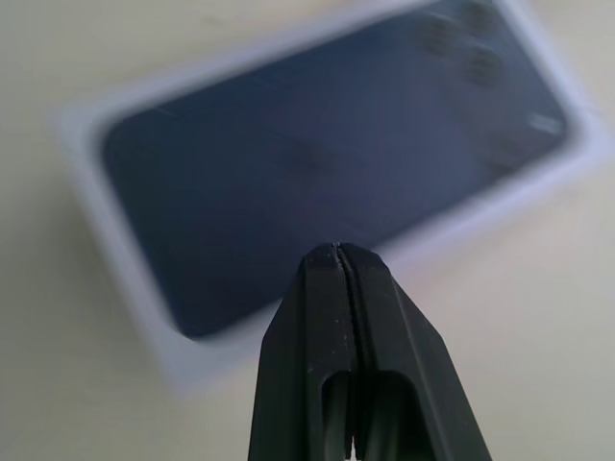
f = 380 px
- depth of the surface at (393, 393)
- around 58 millimetres
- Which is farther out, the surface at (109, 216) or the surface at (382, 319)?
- the surface at (109, 216)
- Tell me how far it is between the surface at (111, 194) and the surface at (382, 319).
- around 80 millimetres
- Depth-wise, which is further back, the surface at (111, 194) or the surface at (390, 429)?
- the surface at (111, 194)
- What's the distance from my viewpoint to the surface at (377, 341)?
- around 61 millimetres
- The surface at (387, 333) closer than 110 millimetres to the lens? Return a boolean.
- true
